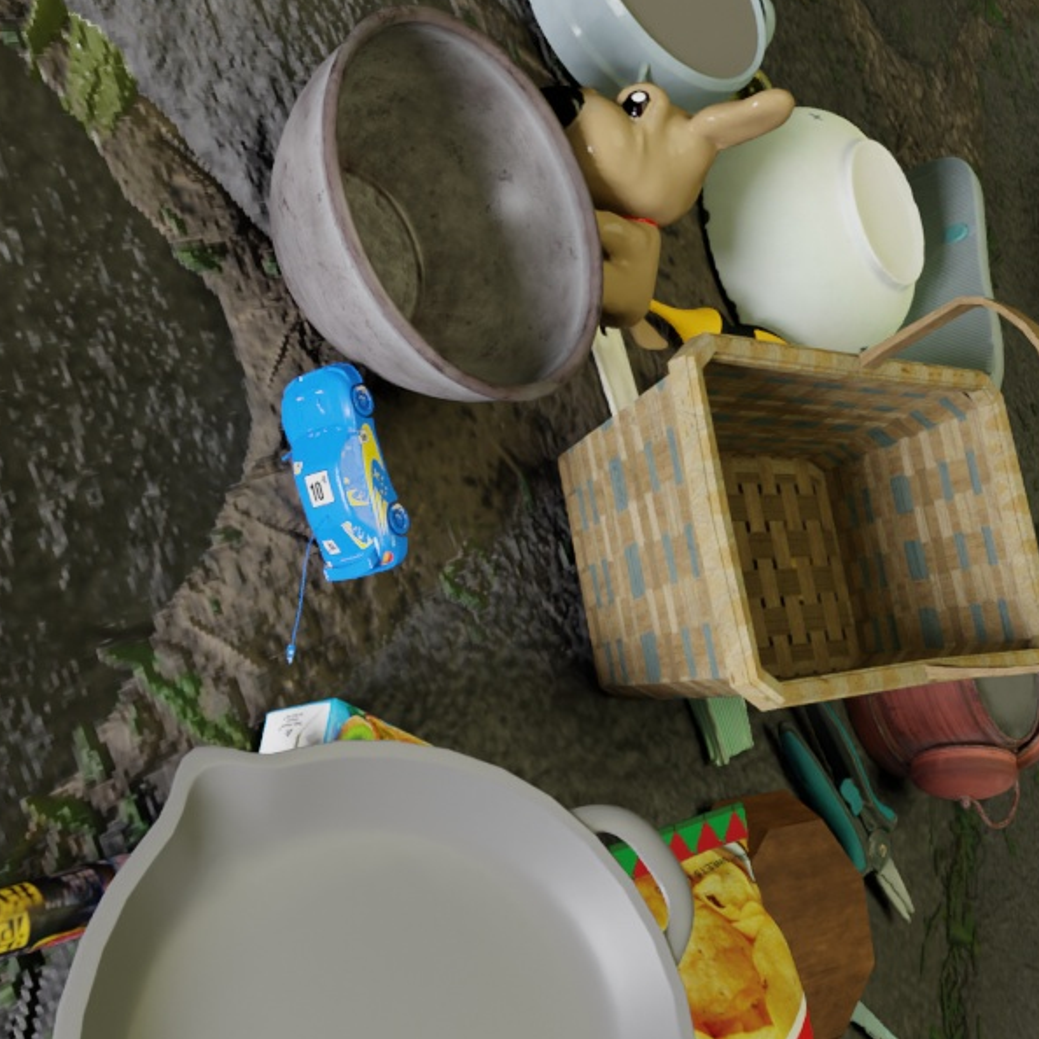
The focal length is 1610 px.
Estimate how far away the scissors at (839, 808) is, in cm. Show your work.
Edges: (801, 711), (910, 920)
Actual size parallel to the image plane ≈ 11.9 cm
Apparent size = √((910 − 801)² + (920 − 711)²) = 236 px
Depth = focal length × actual size / apparent size = 1610 × 11.9 / 236 = 81.2 cm
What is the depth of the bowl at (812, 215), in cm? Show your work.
Edges: (812, 107), (812, 348)
Actual size parallel to the image plane ≈ 13.1 cm
Apparent size = 348 − 107 = 241 px
Depth = focal length × actual size / apparent size = 1610 × 13.1 / 241 = 87.5 cm
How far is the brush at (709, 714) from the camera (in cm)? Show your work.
Edges: (610, 329), (732, 757)
Actual size parallel to the image plane ≈ 20.5 cm
Apparent size = √((732 − 610)² + (757 − 329)²) = 445 px
Depth = focal length × actual size / apparent size = 1610 × 20.5 / 445 = 74.2 cm
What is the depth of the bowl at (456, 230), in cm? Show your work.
Edges: (438, 10), (441, 400)
Actual size parallel to the image plane ≈ 14.3 cm
Apparent size = √((441 − 438)² + (400 − 10)²) = 390 px
Depth = focal length × actual size / apparent size = 1610 × 14.3 / 390 = 59.0 cm
